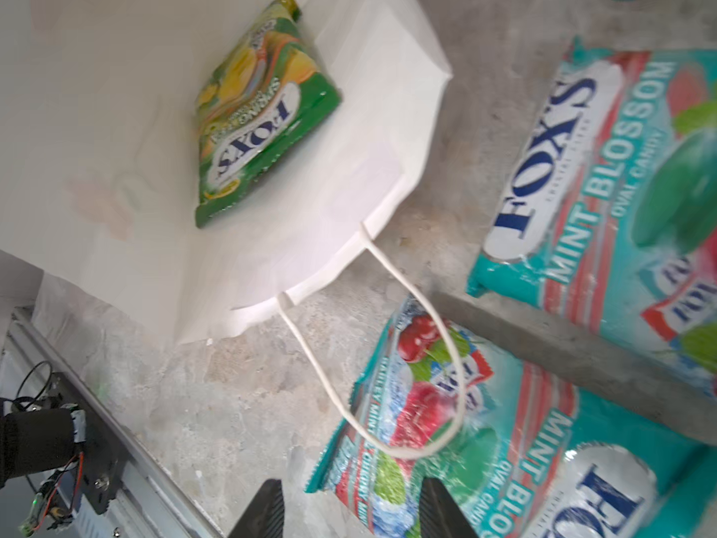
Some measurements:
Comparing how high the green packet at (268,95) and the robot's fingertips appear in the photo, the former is higher.
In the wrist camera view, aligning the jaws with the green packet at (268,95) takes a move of 5.8 cm left and 10.5 cm up.
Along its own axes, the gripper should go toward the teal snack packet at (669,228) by 13.0 cm right and 5.3 cm up.
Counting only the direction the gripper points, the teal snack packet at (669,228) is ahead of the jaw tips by 7.1 cm.
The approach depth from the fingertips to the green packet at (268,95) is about 23.5 cm.
